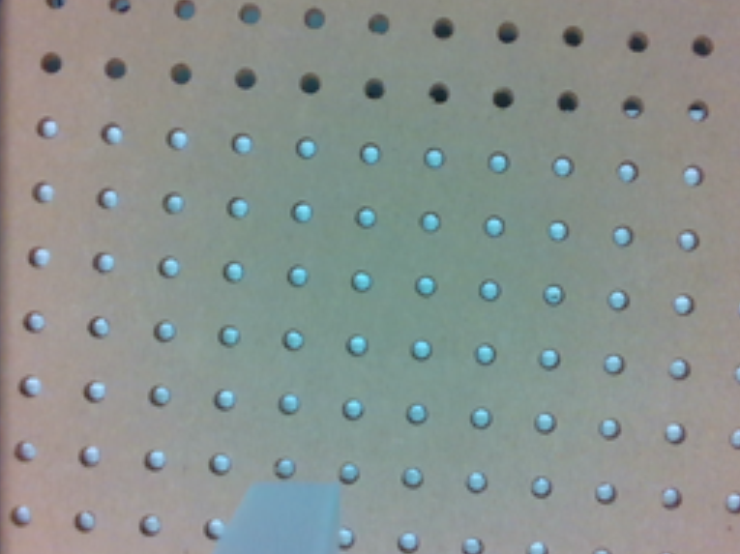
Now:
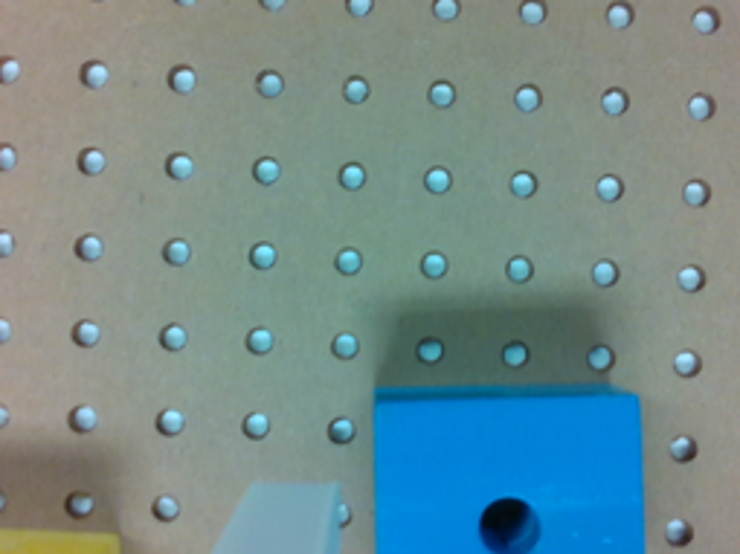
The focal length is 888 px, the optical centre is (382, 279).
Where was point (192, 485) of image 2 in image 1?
out of view
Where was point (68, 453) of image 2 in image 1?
out of view
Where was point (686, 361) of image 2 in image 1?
out of view
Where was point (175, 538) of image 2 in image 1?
out of view
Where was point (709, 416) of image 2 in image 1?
out of view
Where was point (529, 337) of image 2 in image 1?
out of view
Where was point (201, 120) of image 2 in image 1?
[232, 496]
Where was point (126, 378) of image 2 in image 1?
out of view
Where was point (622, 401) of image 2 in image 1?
out of view
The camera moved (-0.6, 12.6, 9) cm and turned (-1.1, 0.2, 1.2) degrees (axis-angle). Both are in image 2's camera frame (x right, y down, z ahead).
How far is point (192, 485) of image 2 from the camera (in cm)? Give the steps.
Match in image 1: out of view, so can't triangulate
Depth ≈ 26.3 cm
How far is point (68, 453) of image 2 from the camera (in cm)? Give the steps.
Match in image 1: out of view, so can't triangulate
Depth ≈ 26.2 cm
